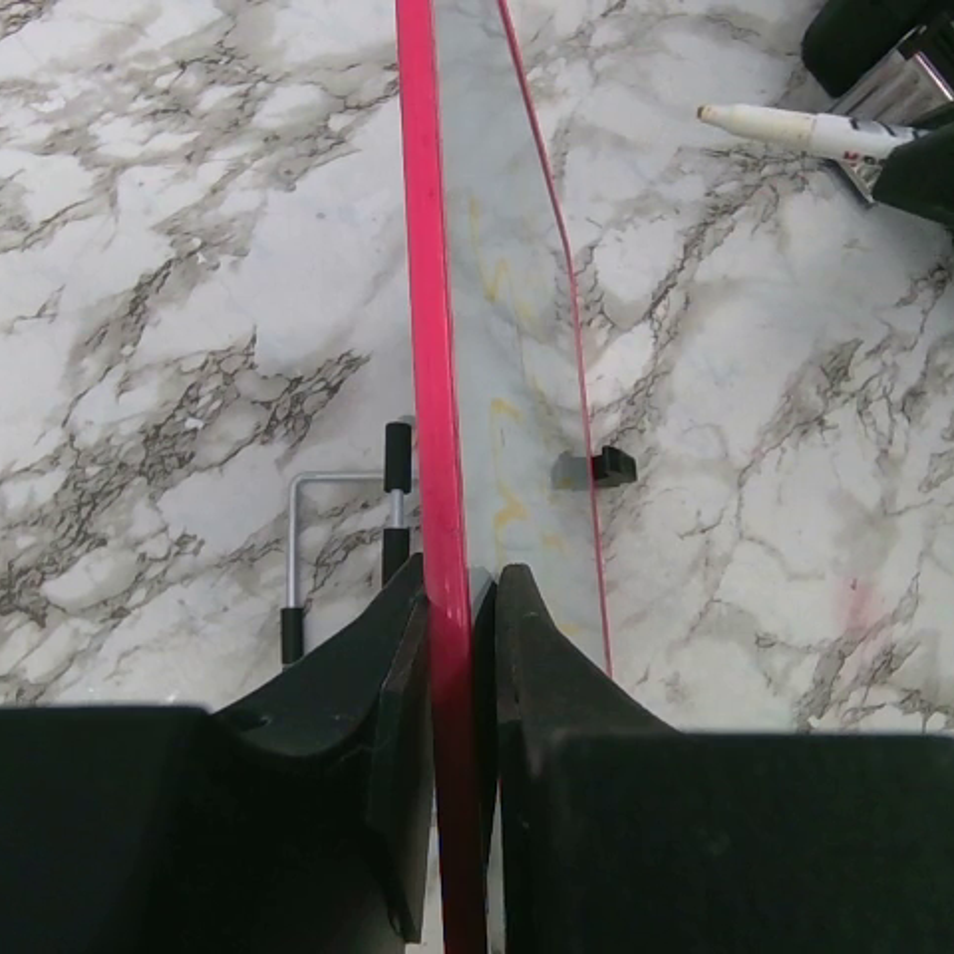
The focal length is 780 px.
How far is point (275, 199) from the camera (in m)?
0.407
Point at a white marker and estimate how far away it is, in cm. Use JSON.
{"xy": [819, 134], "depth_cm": 19.6}
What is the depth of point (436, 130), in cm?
13.0
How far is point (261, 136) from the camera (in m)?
0.413
